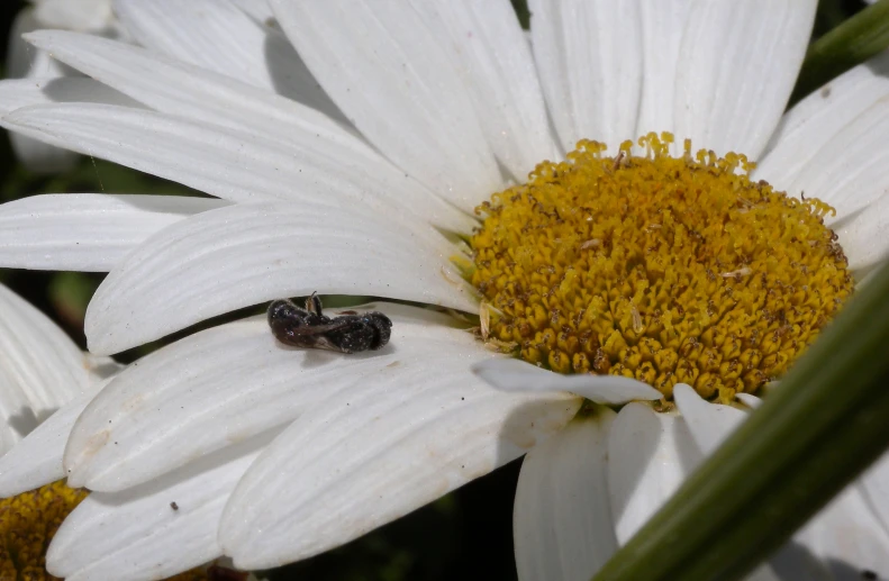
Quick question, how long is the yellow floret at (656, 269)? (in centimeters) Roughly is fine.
2 centimeters.
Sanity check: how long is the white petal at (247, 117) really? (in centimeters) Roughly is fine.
3 centimeters.
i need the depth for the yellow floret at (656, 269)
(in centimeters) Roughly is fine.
9 centimeters.
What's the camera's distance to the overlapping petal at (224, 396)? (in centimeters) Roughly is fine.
8 centimeters.
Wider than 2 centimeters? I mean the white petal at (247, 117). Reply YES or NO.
NO.
